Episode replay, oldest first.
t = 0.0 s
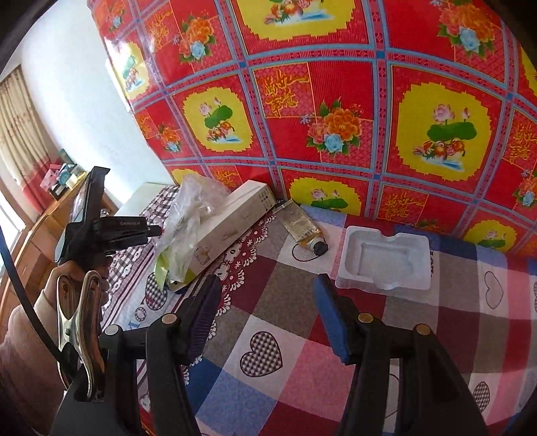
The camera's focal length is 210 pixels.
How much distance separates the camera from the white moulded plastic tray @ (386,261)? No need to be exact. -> Estimated at 227mm.
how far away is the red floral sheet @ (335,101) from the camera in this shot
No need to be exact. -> It's 178mm away.
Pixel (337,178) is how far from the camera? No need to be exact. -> 259mm, roughly.
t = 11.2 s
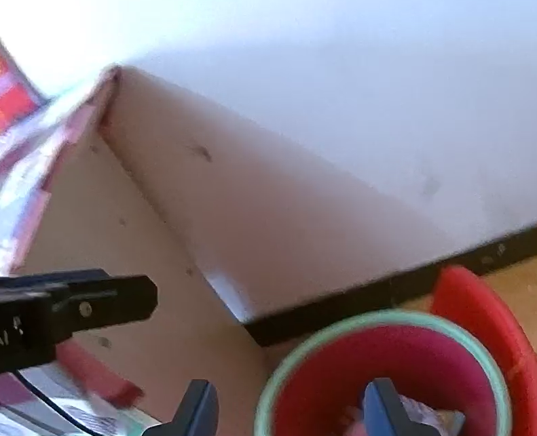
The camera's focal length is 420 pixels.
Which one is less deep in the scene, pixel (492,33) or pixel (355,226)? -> Pixel (492,33) is the nearer one.
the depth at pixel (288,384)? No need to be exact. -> Approximately 423mm.
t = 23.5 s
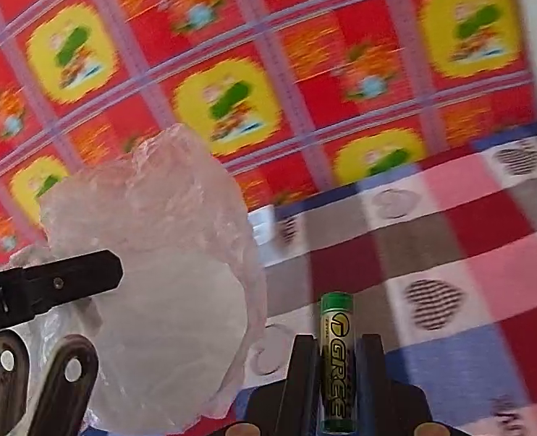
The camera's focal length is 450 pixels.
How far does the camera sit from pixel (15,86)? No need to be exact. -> I'd say 491mm.
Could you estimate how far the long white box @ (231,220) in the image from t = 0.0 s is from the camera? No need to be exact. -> Approximately 290mm.
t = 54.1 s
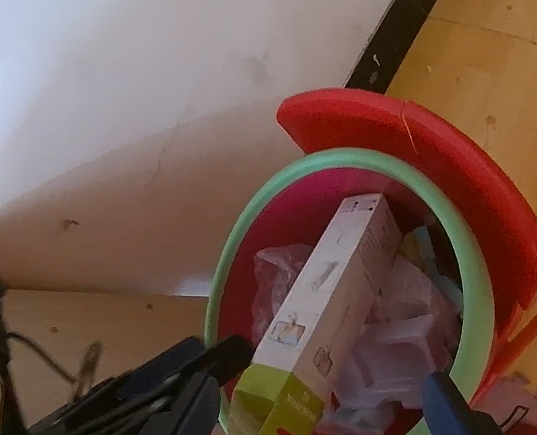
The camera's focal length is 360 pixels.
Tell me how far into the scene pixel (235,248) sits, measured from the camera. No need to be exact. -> Close to 331mm.
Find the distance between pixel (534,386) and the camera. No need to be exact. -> Its depth is about 451mm.
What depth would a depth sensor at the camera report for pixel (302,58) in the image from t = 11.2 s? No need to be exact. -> Roughly 570mm.
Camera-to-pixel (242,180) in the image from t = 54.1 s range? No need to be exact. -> Maybe 721mm.
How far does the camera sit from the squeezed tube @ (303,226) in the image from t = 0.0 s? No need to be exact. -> The squeezed tube @ (303,226) in the image from t = 0.0 s sits about 290mm away.
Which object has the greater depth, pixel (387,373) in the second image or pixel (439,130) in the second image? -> Pixel (439,130) in the second image, I'd say.
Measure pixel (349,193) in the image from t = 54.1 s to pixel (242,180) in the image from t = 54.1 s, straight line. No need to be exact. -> About 426mm.
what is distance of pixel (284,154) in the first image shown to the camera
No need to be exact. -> That's 269mm.
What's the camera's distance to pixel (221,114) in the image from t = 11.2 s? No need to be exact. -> 617mm.
